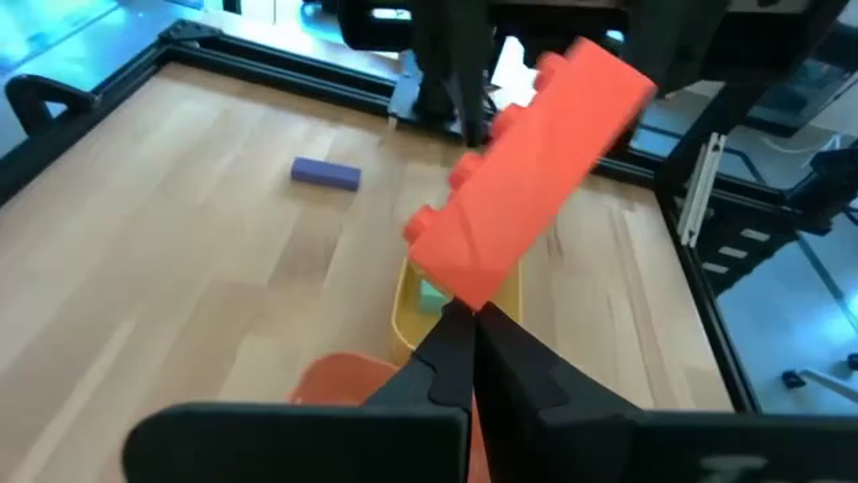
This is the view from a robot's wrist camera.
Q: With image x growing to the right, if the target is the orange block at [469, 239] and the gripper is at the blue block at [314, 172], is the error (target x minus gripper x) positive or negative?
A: positive
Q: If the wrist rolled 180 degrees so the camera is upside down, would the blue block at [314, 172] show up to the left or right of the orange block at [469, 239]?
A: right
